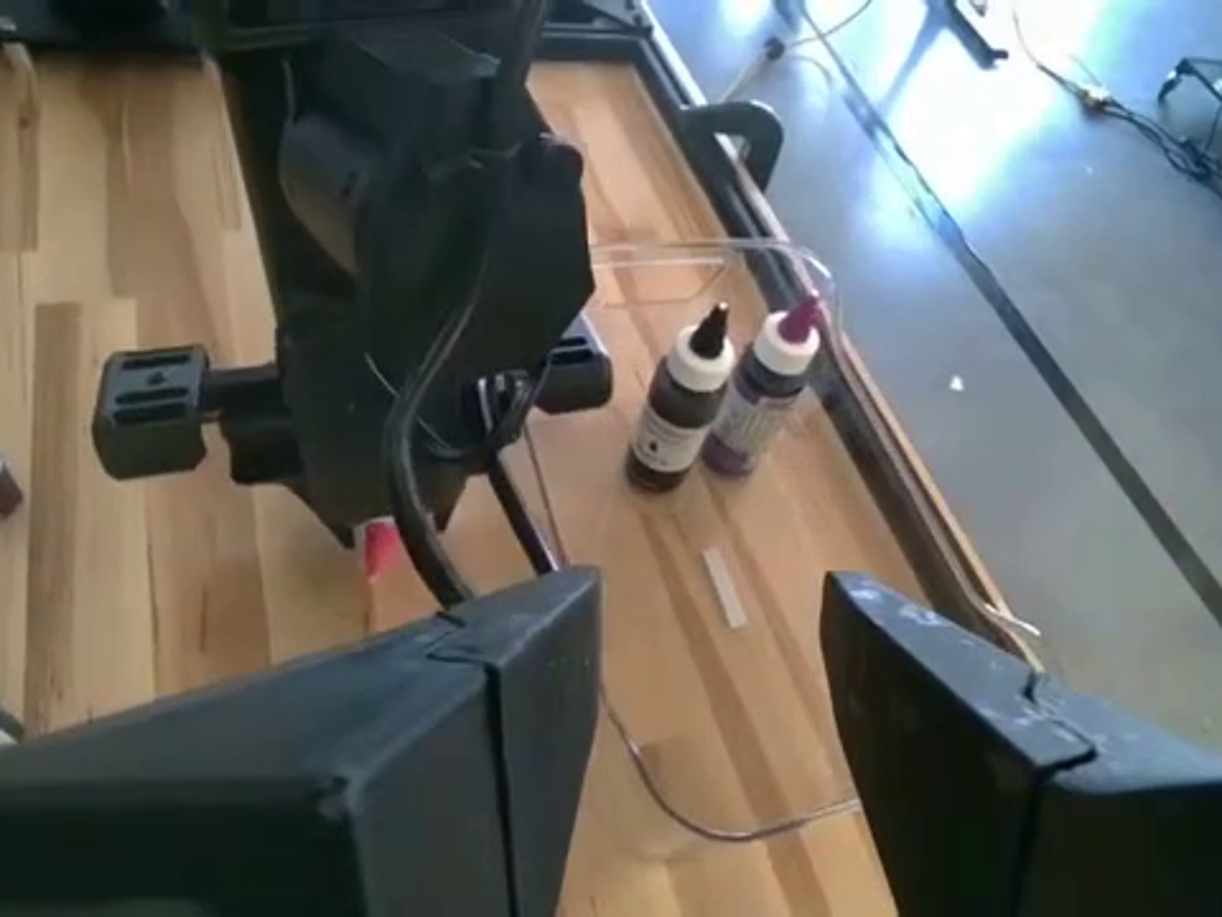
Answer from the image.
- the black-tipped bottle near (698, 360) grasp width: 1.3 in.
- distance between the purple-tipped bottle near (772, 373) and the black-tipped bottle near (698, 360): 1.8 in.
